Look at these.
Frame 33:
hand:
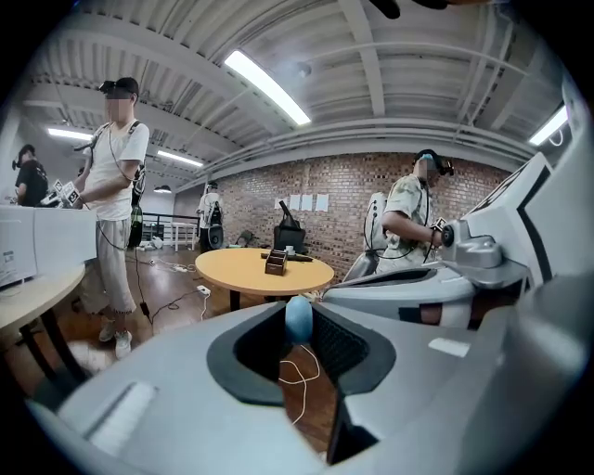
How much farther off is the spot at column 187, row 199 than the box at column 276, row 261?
3.40 m.

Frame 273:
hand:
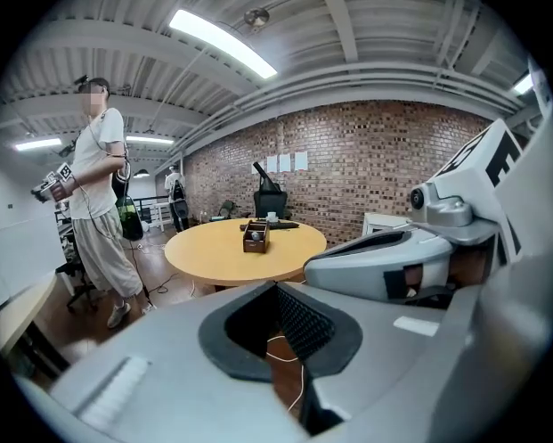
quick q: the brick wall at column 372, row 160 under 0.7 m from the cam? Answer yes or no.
No.

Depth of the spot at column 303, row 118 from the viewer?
1.85 m.

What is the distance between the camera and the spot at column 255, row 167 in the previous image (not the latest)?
3.24 m.

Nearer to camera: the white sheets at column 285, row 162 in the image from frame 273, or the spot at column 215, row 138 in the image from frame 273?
The white sheets at column 285, row 162 in the image from frame 273.

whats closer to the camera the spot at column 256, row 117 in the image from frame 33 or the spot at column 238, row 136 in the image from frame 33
The spot at column 256, row 117 in the image from frame 33.

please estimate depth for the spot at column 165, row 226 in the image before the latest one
3.34 m.

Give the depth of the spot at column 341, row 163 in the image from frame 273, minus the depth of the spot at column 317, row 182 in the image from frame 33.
-0.68 m.

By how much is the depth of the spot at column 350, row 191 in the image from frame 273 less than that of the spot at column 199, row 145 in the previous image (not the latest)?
1.26 m.

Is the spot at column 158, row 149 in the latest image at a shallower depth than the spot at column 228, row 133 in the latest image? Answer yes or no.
No.

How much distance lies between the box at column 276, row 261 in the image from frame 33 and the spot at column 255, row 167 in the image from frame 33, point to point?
3.19 m.

